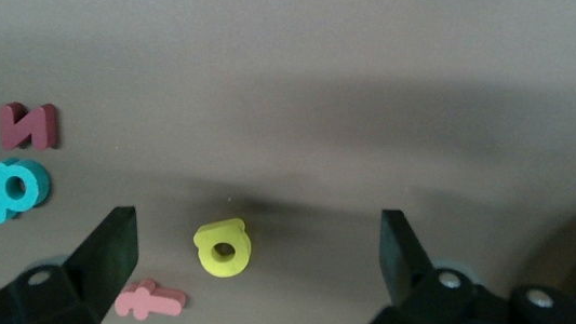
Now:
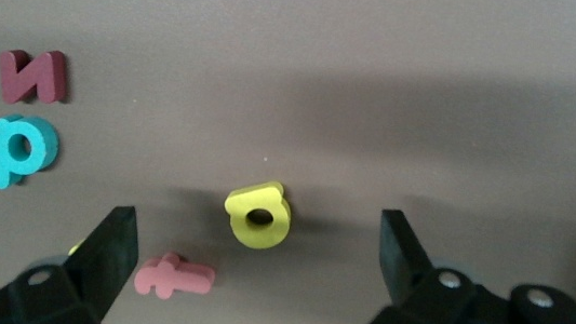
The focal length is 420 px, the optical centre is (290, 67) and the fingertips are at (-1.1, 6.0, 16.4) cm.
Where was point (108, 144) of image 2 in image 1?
[93, 184]
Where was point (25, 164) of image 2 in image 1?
[20, 202]
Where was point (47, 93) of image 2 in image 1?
[40, 140]
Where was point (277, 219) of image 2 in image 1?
[238, 252]
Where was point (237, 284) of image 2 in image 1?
[204, 306]
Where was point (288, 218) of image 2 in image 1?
[247, 250]
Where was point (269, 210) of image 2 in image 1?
[231, 244]
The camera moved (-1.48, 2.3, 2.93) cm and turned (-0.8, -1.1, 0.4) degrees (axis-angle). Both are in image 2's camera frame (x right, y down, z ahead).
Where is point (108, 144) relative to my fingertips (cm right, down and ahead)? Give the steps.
In image 1: (93, 184)
Lens distortion: small
With the camera's turn undone = (93, 184) rotated by (0.8, 1.1, -0.4) degrees = (104, 178)
Shift in y = 178 − 144 = 34 px
Pixels from centre = 178 − 67 = 111 px
Depth = (focal length × move down − pixels from centre × move ahead) ÷ shift = (420 × 2.3 − 111 × 2.93) ÷ 34 = (966 − 325.23) ÷ 34 = 640.77 ÷ 34 = 18.8 cm
Right of the camera = (x − centre x) × depth ÷ focal length = (108 − 290) × 18.8 ÷ 420 = -8.1 cm
Down from the camera = (y − centre y) × depth ÷ focal length = (144 − 67) × 18.8 ÷ 420 = 3.4 cm
From the fingertips = (right, down, depth) − fingertips = (-8.1, 3.4, 18.8) − (-1.1, 6.0, 16.4) = (-7.0, -2.6, 2.4) cm
Is that point where the fingertips would close? no
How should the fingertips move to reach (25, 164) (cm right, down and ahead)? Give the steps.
In image 1: (20, 202)
Lens distortion: small
With the camera's turn undone = (20, 202) rotated by (0.8, 1.1, -0.4) degrees = (33, 196)
Shift in y = 196 − 164 = 32 px
Pixels from centre = 196 − 67 = 129 px
Depth = (focal length × move down − pixels from centre × move ahead) ÷ shift = (420 × 2.3 − 129 × 2.93) ÷ 32 = (966 − 377.97) ÷ 32 = 588.03 ÷ 32 = 18.4 cm
Right of the camera ≈ -11.8 cm
Down from the camera ≈ 4.3 cm
From the fingertips = (right, down, depth) − fingertips = (-11.8, 4.3, 18.4) − (-1.1, 6.0, 16.4) = (-10.7, -1.7, 2.0) cm
Is that point where the fingertips would close? no
